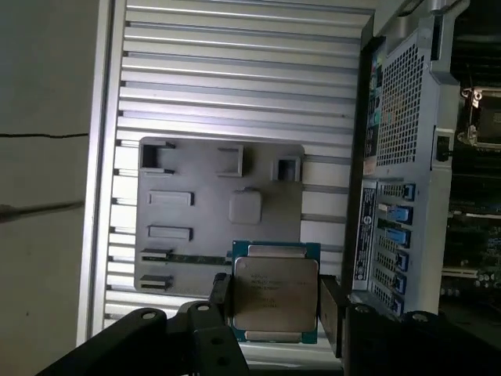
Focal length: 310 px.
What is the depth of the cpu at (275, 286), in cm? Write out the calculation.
Physical size ≈ 5.1 cm
Edge pixels: (273, 341), (277, 243)
Size in the image = √((277 - 273)² + (341 - 243)²) = 98 px
Depth = focal length · physical size / size in the image = 310 · 5.1 / 98 = 16.1 cm
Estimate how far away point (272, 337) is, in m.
0.159
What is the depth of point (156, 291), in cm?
39.3
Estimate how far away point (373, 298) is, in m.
0.372
